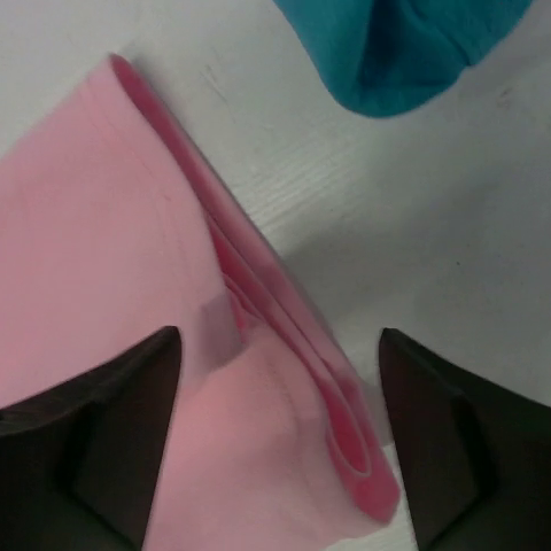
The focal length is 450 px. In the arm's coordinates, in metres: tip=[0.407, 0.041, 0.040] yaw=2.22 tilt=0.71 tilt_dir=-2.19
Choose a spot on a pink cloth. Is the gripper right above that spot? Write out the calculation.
Pink cloth: at (100, 235)
Going straight down, the gripper lands at: (291, 306)
Error right in the image ~ -0.085 m
Error up in the image ~ 0.025 m
Image right, in the arm's axes = (cos(yaw), sin(yaw)) = (cos(2.22), sin(2.22)) = (-0.605, 0.797)
Image up, in the arm's axes = (-sin(yaw), cos(yaw)) = (-0.797, -0.605)
Move = error right * image right + error up * image up = -0.085 * (-0.605, 0.797) + 0.025 * (-0.797, -0.605) = (0.032, -0.083) m
Target = tip + move = (0.407, 0.041) + (0.032, -0.083) = (0.439, -0.042) m
Length of the move = sqrt(0.032**2 + (-0.083)**2) = 0.089 m
Lined up (within 0.02 m)? 0.089 >= 0.02, so no
